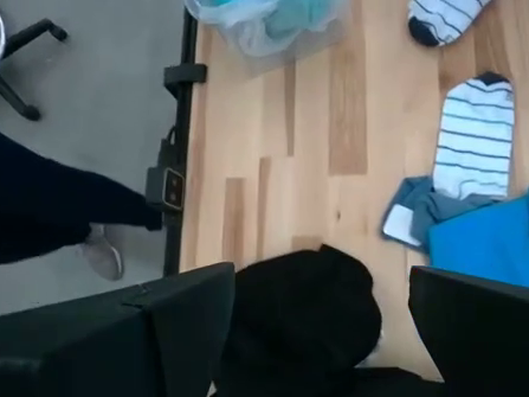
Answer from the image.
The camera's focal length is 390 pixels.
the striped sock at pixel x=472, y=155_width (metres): 0.08
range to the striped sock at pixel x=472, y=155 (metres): 0.44
